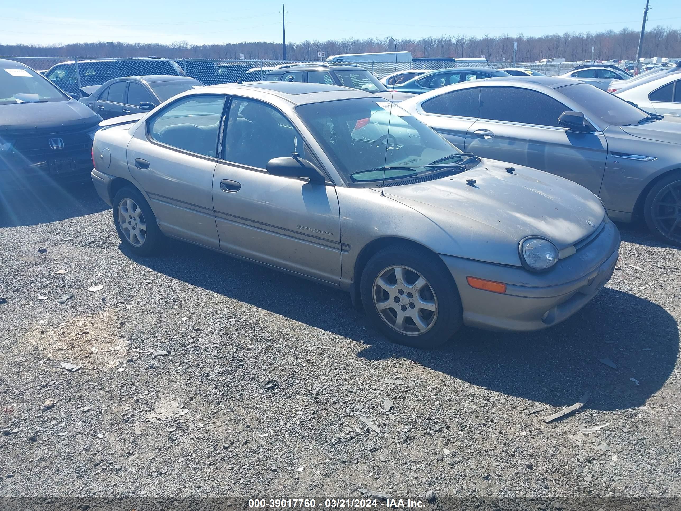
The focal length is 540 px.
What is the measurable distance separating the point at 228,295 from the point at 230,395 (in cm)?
151

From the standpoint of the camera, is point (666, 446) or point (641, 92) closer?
point (666, 446)

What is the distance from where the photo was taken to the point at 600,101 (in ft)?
20.7

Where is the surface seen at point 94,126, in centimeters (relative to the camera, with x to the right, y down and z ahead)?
(-361, -190, 795)

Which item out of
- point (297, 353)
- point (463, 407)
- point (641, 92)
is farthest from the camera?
point (641, 92)

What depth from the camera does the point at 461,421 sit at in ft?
9.75

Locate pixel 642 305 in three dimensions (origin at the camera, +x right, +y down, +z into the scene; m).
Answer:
(2.36, 0.39, 4.25)

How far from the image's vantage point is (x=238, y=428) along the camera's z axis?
2.96 meters

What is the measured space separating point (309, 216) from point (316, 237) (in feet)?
0.53

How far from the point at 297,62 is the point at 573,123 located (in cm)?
1597

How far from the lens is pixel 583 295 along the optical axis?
359 centimetres

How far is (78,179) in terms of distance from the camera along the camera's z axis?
7.60 metres

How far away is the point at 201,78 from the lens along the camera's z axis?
19.8 m

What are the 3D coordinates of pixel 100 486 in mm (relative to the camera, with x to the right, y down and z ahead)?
(-1146, 1103, 2596)

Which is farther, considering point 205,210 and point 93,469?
point 205,210

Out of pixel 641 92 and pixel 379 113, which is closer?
pixel 379 113

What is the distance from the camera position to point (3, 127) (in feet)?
23.1

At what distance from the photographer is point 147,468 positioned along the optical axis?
2693mm

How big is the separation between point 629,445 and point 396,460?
1186mm

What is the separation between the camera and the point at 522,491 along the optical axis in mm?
2482

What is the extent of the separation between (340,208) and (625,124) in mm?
3961

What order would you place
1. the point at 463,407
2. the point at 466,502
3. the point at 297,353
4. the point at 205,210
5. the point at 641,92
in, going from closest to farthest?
the point at 466,502
the point at 463,407
the point at 297,353
the point at 205,210
the point at 641,92

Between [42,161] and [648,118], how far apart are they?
766 cm
